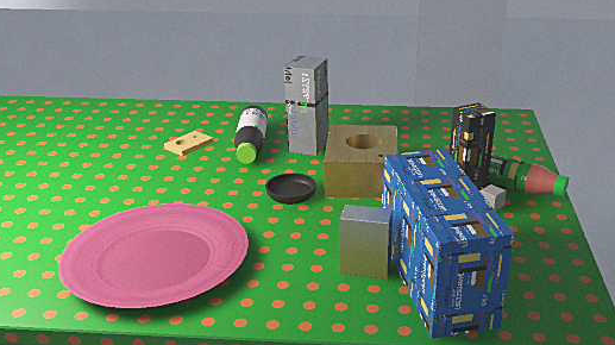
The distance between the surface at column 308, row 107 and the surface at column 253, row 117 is 113 millimetres.
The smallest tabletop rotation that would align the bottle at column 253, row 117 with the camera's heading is 2°.
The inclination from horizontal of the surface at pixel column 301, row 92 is 90°.
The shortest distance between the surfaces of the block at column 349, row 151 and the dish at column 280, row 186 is 13 millimetres.
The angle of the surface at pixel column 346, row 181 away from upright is 0°.
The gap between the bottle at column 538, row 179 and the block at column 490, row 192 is 34 millimetres.
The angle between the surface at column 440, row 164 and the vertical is 90°.
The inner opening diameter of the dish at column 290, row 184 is 68 millimetres.
